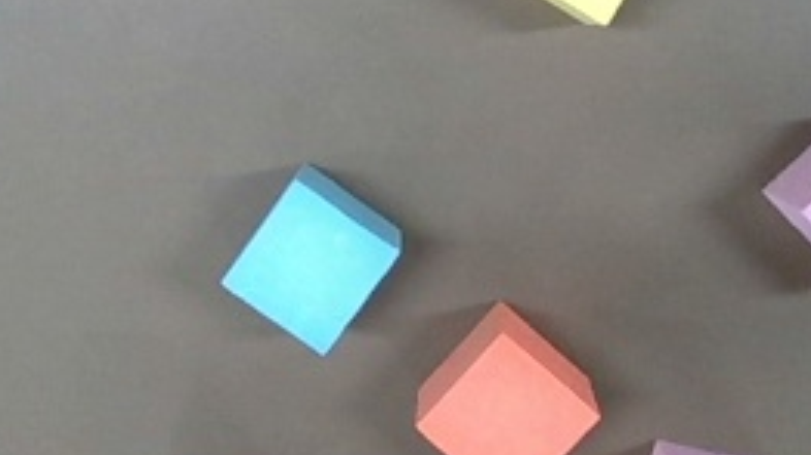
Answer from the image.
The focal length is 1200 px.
Q: What's the spatial distance between the blue block at 320,252 and the orange block at 506,403 (mm)? Digits only.
A: 110
Q: Set the gripper width for the blue block at 320,252: how wide is it (mm)? Digits only.
A: 58
